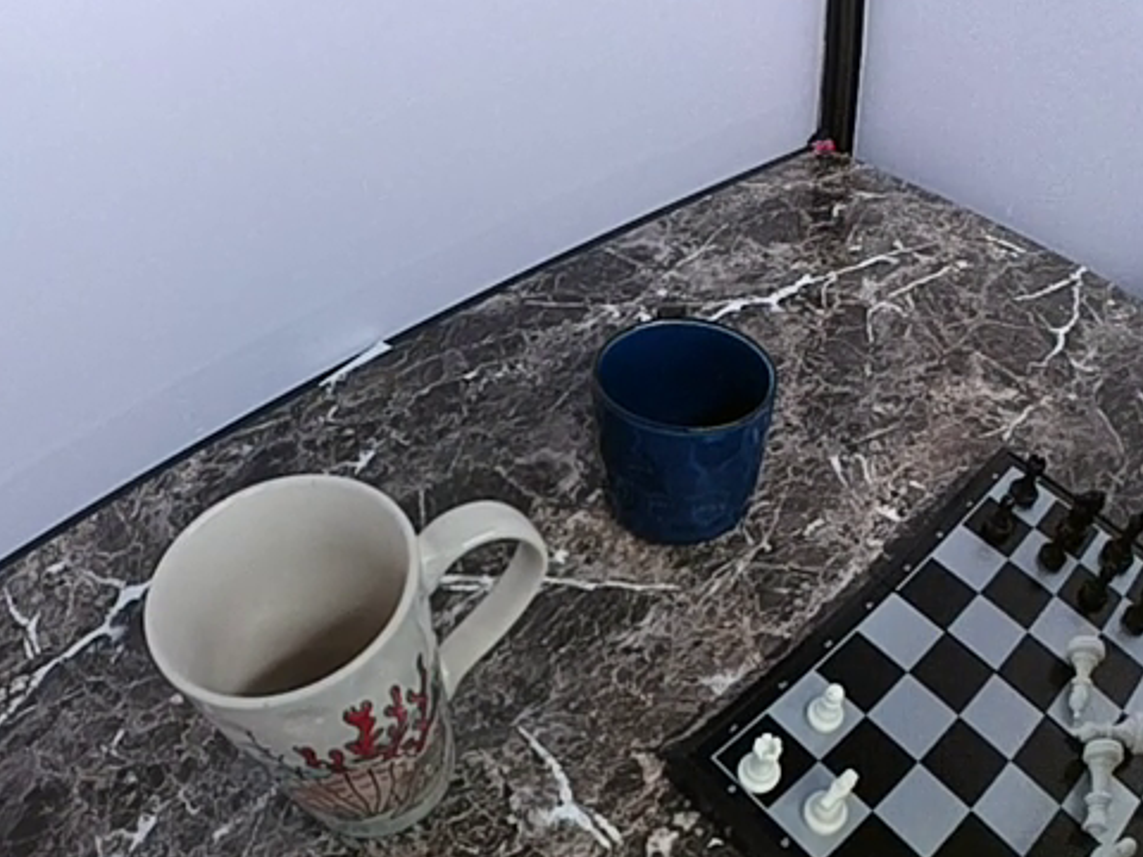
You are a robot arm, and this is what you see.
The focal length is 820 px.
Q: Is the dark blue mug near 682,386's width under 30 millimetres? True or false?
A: false
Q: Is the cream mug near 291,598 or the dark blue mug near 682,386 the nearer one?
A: cream mug
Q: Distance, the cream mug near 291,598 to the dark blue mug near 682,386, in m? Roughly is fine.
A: 0.24
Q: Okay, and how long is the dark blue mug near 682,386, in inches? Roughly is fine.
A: 4
